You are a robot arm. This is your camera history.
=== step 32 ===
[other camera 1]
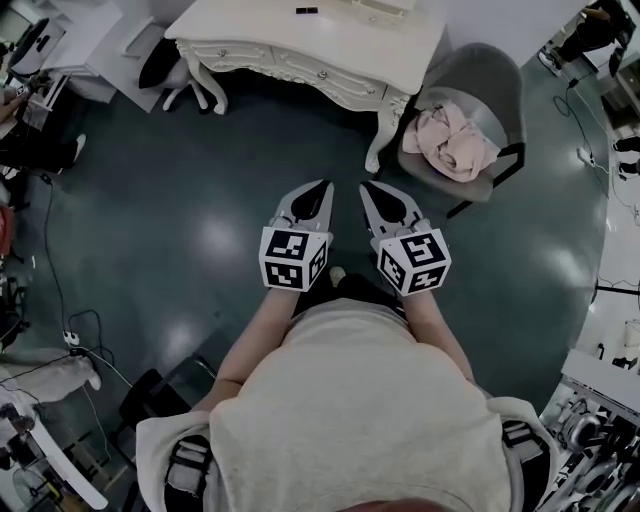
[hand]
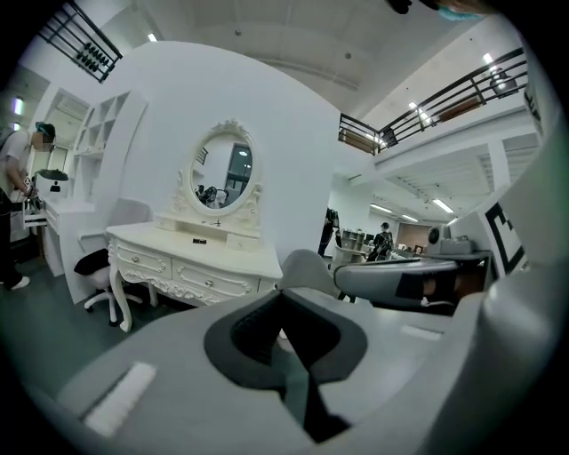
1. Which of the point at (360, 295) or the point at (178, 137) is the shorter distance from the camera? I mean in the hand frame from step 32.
The point at (360, 295).
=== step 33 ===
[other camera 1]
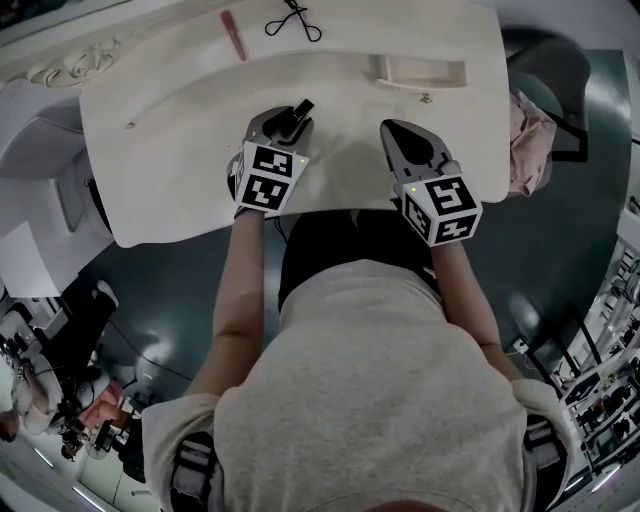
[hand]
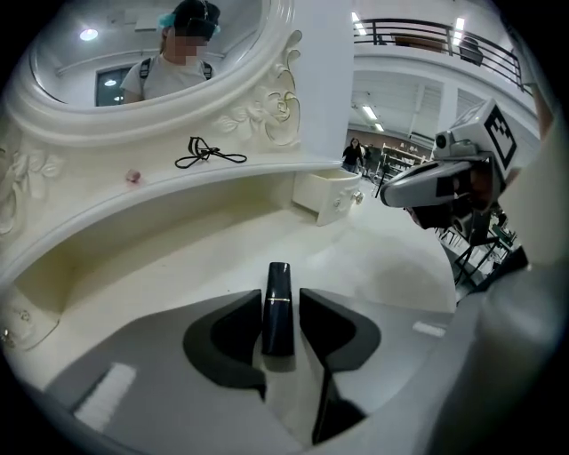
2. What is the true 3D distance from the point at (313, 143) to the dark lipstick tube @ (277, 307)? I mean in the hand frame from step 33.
0.516 m.
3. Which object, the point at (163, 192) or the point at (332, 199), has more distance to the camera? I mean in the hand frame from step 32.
The point at (332, 199).
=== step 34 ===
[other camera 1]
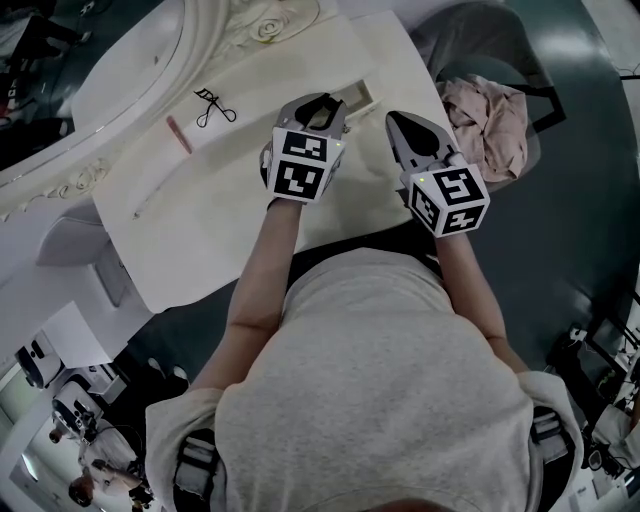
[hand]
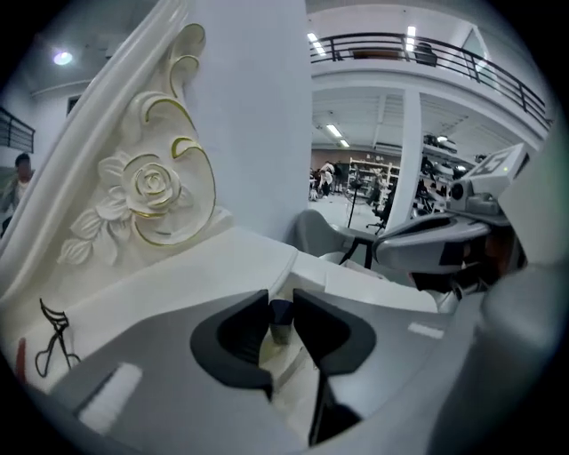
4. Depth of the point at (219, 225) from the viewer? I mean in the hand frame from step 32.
0.811 m.
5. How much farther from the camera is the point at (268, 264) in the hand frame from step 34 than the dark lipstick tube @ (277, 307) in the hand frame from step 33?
0.061 m.
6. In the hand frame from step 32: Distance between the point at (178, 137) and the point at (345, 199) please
4.128 m.
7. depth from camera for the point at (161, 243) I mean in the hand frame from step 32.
0.509 m.
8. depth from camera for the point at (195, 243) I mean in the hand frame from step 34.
0.176 m.
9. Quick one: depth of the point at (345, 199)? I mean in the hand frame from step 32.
3.844 m.
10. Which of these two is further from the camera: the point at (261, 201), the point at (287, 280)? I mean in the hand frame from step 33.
The point at (261, 201).
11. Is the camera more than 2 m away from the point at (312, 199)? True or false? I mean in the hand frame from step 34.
True.
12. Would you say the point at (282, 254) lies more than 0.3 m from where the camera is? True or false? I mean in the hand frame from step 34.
False.
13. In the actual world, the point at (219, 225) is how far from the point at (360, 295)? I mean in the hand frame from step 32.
0.857 m.
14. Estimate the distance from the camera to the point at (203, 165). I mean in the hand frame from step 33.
0.130 m.
